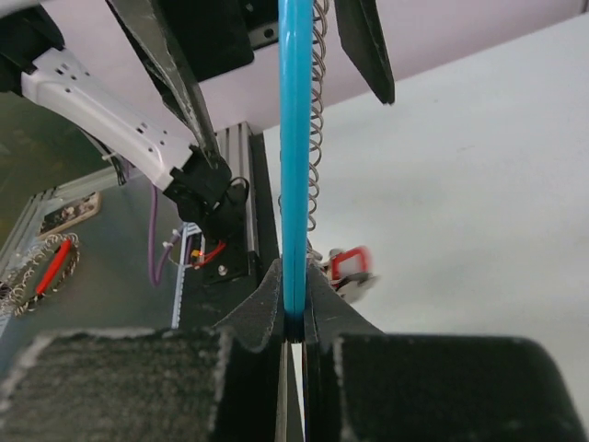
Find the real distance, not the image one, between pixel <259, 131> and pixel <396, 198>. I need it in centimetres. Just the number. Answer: 41.1
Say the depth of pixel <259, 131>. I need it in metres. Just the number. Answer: 0.820
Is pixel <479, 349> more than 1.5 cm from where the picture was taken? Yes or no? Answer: yes
